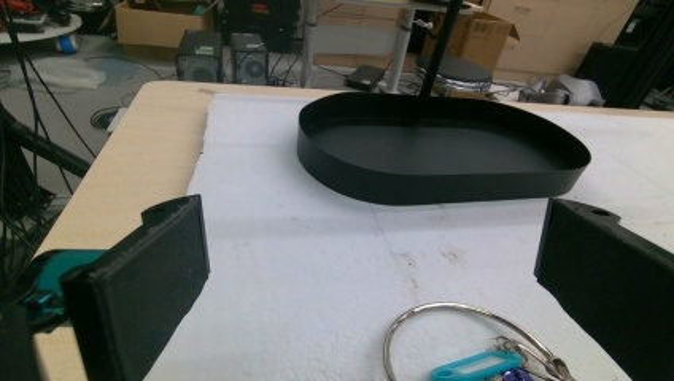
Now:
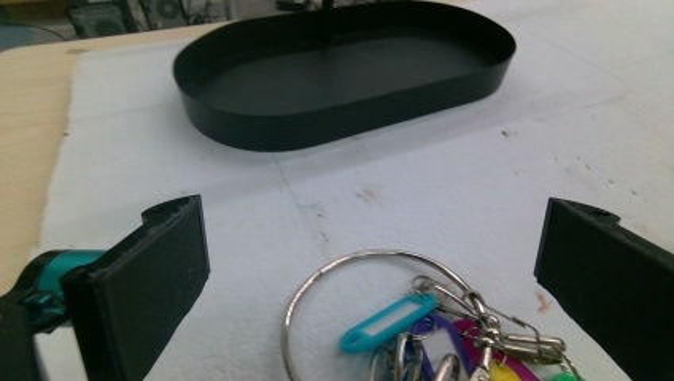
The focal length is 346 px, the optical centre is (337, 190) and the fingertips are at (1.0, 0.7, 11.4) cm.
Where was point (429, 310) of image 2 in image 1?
[515, 365]
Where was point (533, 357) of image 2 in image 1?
out of view
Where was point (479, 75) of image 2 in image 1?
[552, 175]
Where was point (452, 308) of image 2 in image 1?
[535, 371]
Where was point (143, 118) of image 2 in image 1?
[263, 152]
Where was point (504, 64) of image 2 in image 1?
[577, 170]
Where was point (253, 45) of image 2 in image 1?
[356, 112]
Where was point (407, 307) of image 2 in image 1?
[492, 359]
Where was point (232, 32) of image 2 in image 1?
[344, 99]
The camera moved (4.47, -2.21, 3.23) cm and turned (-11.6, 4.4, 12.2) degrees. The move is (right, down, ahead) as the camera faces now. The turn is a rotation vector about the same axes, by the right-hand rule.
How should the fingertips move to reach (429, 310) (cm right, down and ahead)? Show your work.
In image 1: (515, 365)
Lens distortion: small
With the camera's turn undone = (515, 365) rotated by (11.6, -4.4, -12.2) degrees = (495, 246)
Disparity in x = 495 - 429 = 66 px
Pixels from centre = 495 - 337 = 158 px
Depth = (focal length * move right - pixels from centre * move ahead) / disparity = (346 * 4.47 - 158 * 3.23) / 66 = (1546.62 - 510.34) / 66 = 1036.28 / 66 = 15.7 cm
Right of the camera = (x - centre x) * depth / focal length = (429 - 337) * 15.7 / 346 = 4.2 cm
Down from the camera = (y - centre y) * depth / focal length = (310 - 190) * 15.7 / 346 = 5.4 cm
Offset = (right, down, depth) - fingertips = (4.2, 5.4, 15.7) - (1.0, 0.7, 11.4) = (3.2, 4.7, 4.3) cm
If I closed now, would that point be between the fingertips? no
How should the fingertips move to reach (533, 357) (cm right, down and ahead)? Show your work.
In image 1: out of view, so can't triangulate
Estimated depth ~ 14.2 cm
Right of the camera ~ 8.1 cm
Down from the camera ~ 7.0 cm
Offset = (right, down, depth) - fingertips = (8.1, 7.0, 14.2) - (1.0, 0.7, 11.4) = (7.1, 6.3, 2.8) cm
If I closed now, would that point be between the fingertips? no
